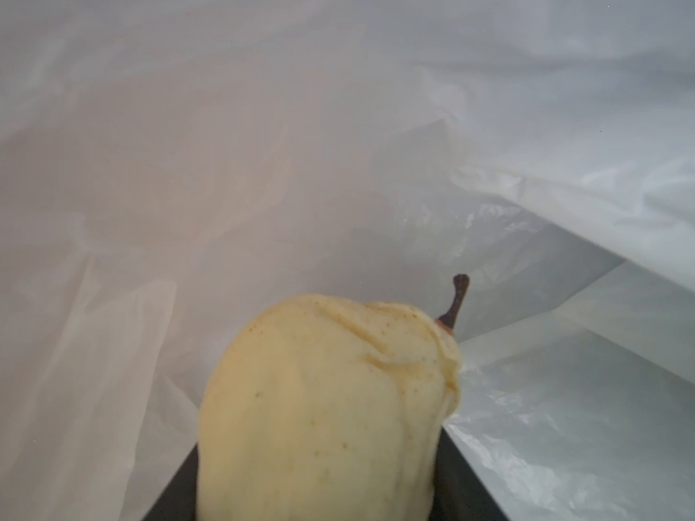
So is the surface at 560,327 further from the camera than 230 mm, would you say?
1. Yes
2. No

2

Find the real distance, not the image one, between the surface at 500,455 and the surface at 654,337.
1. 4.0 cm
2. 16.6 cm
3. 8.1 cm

3

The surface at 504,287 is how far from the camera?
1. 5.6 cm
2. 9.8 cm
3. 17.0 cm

3

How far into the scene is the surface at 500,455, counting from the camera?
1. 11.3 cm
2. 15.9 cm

2

